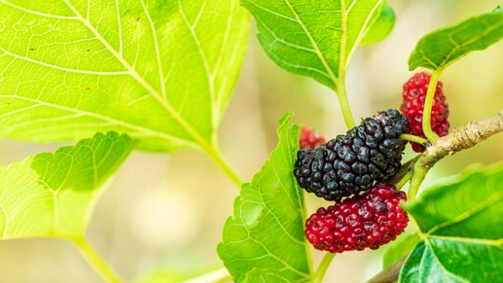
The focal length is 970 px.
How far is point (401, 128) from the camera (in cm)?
20.0
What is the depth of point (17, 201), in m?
0.224
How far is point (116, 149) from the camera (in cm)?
22.8
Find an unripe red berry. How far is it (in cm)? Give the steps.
Location: (359, 221)
Endpoints: (307, 238), (406, 198)
Size in the image = √((406 - 307)² + (238 - 198)²) = 107 px
Actual size ≈ 2.2 cm
Depth = focal length × actual size / size in the image = 970 × 2.2 / 107 = 19.9 cm
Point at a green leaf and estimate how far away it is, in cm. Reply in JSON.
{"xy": [486, 28], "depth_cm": 17.6}
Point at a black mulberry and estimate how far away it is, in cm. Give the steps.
Location: (354, 158)
Endpoints: (302, 187), (408, 127)
Size in the image = √((408 - 302)² + (187 - 127)²) = 122 px
Actual size ≈ 2.5 cm
Depth = focal length × actual size / size in the image = 970 × 2.5 / 122 = 19.9 cm
